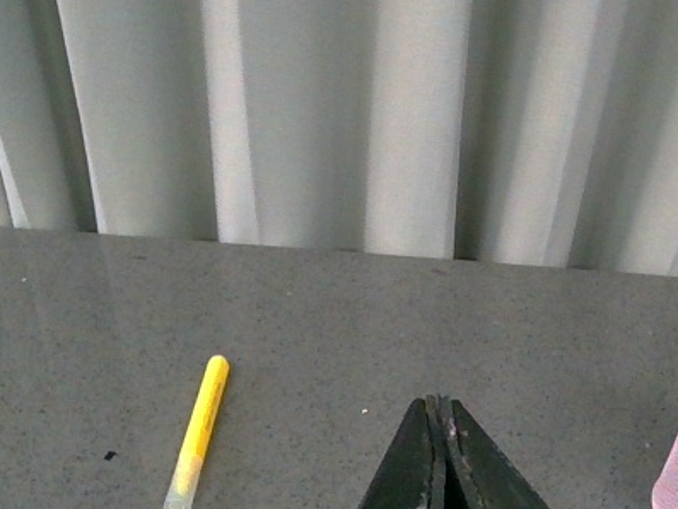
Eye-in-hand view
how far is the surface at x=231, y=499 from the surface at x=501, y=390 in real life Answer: ~211 mm
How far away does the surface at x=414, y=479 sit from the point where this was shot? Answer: ~77 mm
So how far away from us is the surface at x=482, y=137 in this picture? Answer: ~639 mm
